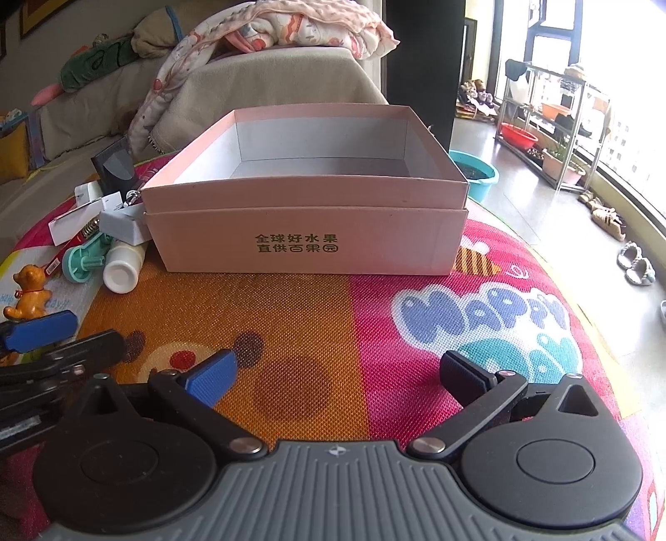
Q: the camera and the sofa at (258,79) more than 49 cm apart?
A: No
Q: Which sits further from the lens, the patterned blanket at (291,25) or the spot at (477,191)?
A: The spot at (477,191), by depth.
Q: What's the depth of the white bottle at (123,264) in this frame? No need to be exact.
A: The camera is 17 cm from the white bottle at (123,264).
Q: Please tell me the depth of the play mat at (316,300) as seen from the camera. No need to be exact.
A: Roughly 19 cm.
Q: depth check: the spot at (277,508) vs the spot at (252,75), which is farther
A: Looks like the spot at (252,75).
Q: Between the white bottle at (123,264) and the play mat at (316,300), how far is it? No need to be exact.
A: My estimate is 13 cm.
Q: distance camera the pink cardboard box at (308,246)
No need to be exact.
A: About 19 cm.
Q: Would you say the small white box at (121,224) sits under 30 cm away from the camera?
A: Yes
